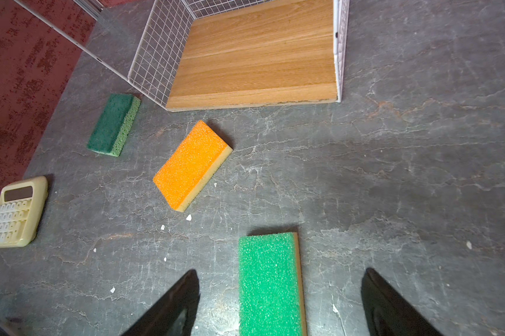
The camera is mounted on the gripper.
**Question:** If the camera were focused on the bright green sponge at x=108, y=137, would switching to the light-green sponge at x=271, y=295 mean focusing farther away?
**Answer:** no

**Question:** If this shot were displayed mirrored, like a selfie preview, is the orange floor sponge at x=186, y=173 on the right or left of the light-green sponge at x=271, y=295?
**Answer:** right

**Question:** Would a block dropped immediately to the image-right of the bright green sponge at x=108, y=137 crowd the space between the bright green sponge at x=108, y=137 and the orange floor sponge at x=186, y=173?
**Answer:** yes

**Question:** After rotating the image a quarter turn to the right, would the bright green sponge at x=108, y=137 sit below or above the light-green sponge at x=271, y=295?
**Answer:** above

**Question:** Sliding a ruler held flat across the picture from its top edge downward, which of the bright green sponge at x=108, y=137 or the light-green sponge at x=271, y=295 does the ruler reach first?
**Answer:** the bright green sponge

